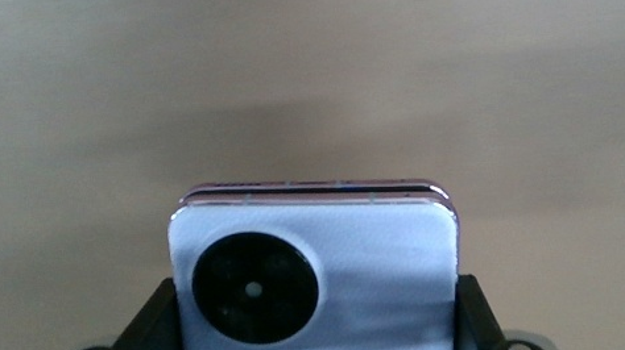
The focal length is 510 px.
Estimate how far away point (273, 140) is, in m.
0.26
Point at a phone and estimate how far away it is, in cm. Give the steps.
Position in the image: (317, 286)
Opposite edges: (178, 299), (454, 299)
Span in the image = 454 - 178 = 276 px
Real span ≈ 7.2 cm
Distance from the camera = focal length × real span / span in the image = 510 × 7.2 / 276 = 13.3 cm
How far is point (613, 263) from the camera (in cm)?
27.8
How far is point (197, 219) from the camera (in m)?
0.13
